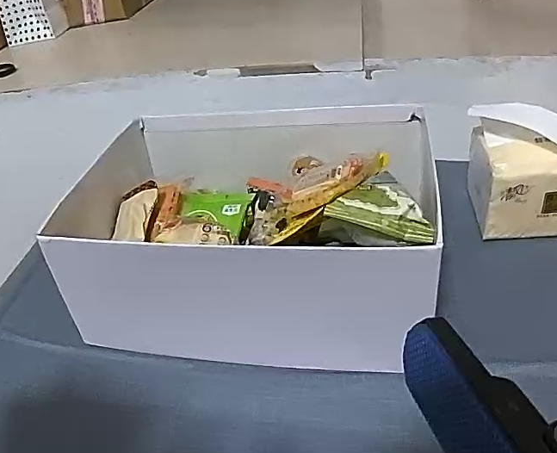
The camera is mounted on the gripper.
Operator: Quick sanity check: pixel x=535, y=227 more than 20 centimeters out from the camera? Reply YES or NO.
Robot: YES
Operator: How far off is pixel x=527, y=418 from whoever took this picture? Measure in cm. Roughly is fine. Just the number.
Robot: 8
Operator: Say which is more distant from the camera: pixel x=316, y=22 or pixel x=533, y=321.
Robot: pixel x=316, y=22
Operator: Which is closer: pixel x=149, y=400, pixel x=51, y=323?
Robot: pixel x=149, y=400
